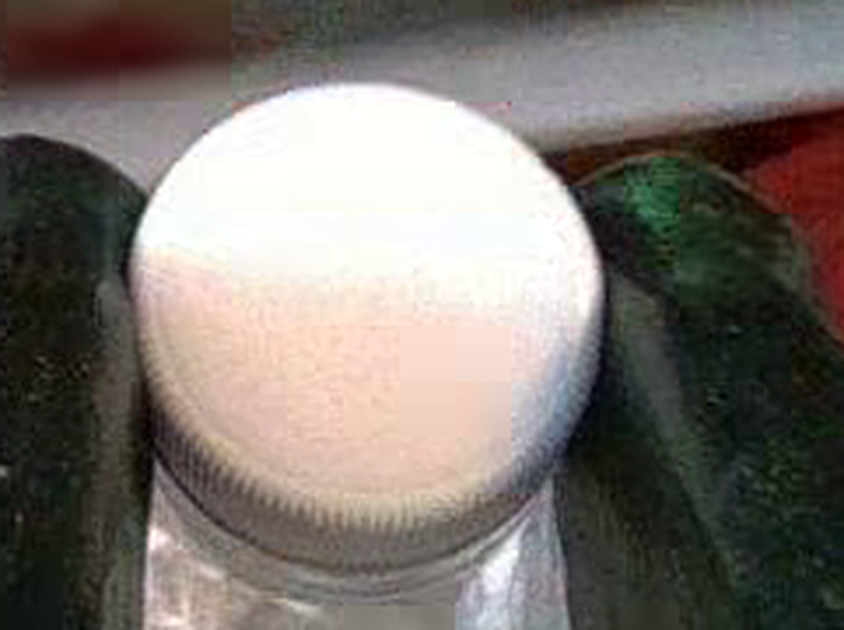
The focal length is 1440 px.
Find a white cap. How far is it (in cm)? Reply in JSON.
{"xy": [365, 281], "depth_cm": 8.4}
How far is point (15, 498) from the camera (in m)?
0.063
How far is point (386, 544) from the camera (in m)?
0.081
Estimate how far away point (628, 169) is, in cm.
9.2
